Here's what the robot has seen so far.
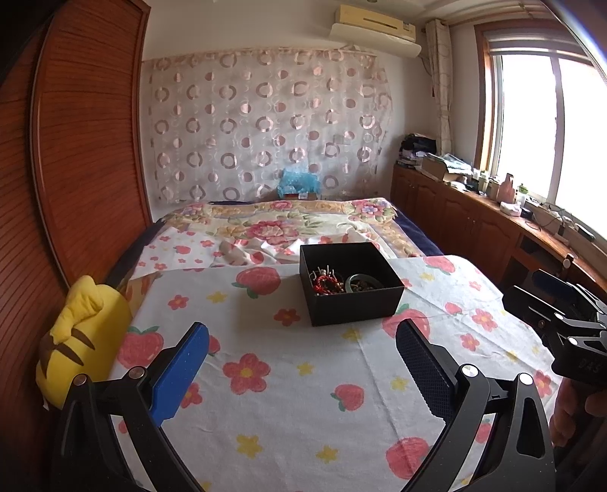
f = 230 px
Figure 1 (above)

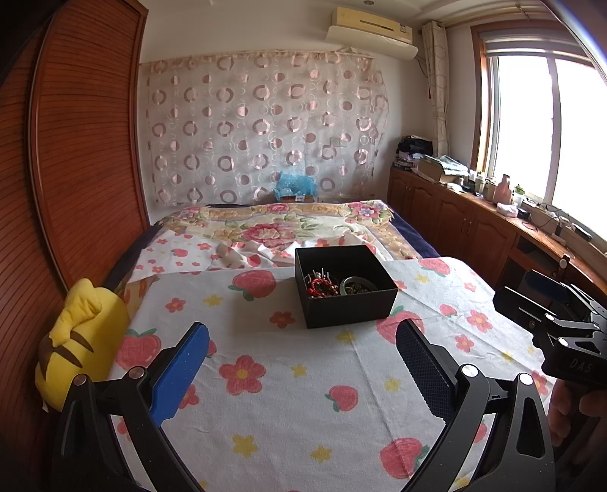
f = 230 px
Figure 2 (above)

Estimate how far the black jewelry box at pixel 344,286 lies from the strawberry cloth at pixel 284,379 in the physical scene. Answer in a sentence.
The real-world distance between the strawberry cloth at pixel 284,379 and the black jewelry box at pixel 344,286 is approximately 6.3 inches.
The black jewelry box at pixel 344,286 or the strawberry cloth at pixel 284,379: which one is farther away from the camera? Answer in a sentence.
Of the black jewelry box at pixel 344,286 and the strawberry cloth at pixel 284,379, the more remote from the camera is the black jewelry box.
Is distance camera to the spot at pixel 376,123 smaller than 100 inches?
Yes
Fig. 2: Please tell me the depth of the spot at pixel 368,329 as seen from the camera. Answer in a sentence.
The estimated depth of the spot at pixel 368,329 from the camera is 12.2 inches.
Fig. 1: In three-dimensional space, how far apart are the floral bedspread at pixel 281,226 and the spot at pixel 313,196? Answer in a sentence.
The spot at pixel 313,196 lies at a distance from the floral bedspread at pixel 281,226 of about 33.6 inches.
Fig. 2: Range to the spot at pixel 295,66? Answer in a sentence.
In camera coordinates, the spot at pixel 295,66 has a depth of 59.8 inches.
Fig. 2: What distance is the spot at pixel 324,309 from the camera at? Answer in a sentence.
Looking through the camera, the spot at pixel 324,309 is about 11.5 inches away.
